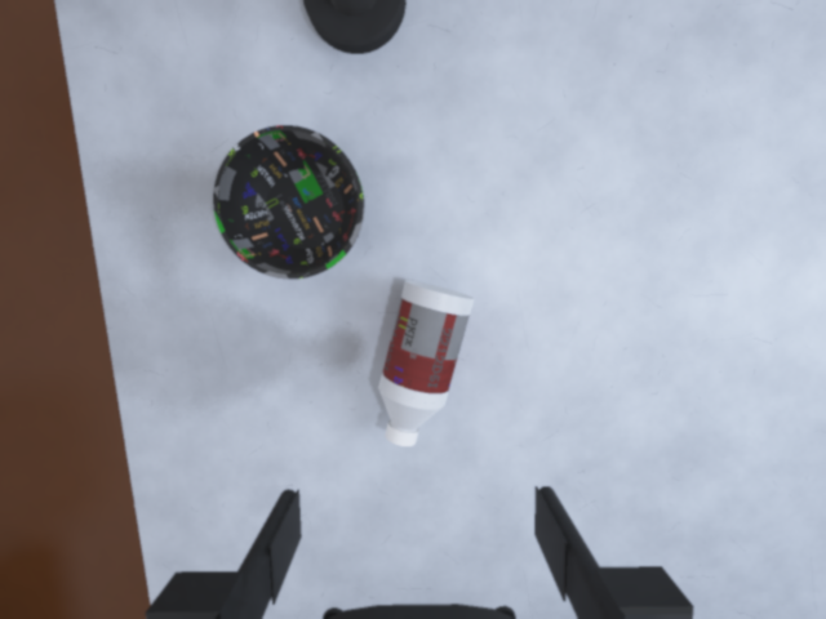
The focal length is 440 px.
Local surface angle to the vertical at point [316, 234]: 90°
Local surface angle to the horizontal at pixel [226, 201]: 82°
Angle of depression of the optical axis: 82°
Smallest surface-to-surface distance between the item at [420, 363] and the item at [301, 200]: 5.6 cm
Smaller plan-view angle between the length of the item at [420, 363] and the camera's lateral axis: 76°
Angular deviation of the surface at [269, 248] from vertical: 32°
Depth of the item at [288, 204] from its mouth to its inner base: 5.4 cm
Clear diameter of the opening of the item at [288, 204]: 11.7 cm
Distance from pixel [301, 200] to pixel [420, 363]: 19.0 cm
